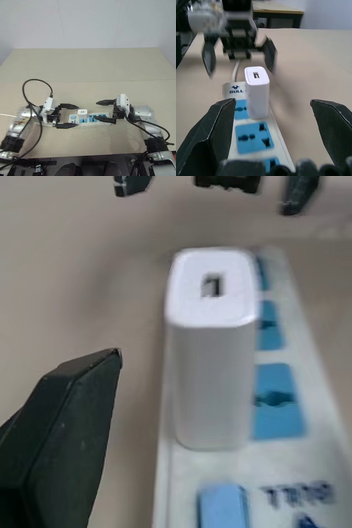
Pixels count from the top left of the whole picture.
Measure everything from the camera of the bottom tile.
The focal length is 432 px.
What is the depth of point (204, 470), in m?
0.133
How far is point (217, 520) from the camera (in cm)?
11.8
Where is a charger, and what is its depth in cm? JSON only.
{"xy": [211, 348], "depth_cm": 11.5}
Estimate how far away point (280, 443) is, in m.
0.140
